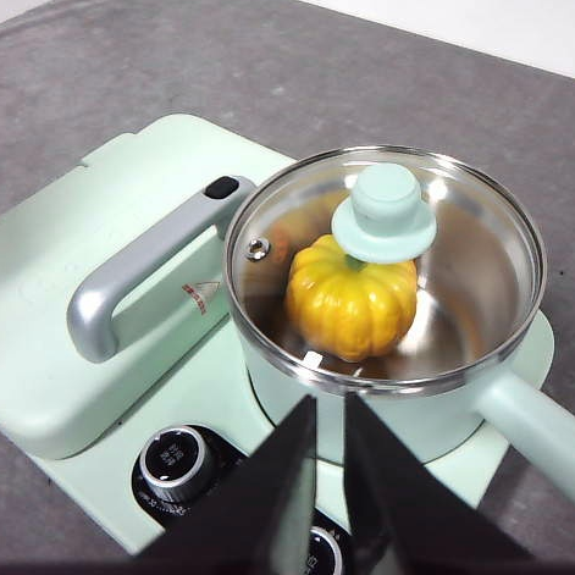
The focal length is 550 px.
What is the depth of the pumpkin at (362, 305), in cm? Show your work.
True size ≈ 7.5 cm
Edges: (288, 281), (411, 321)
Size in pixels = √((411 - 288)² + (321 - 281)²) = 129 px
Distance = focal length · true size / size in pixels = 550 · 7.5 / 129 = 32.0 cm
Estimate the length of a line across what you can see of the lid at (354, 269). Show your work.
True size ≈ 15.1 cm
Edges: (226, 267), (545, 272)
Size in pixels = √((545 - 226)² + (272 - 267)²) = 319 px
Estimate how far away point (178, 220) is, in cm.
31.6
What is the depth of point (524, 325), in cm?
23.8
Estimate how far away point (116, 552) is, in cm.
32.0
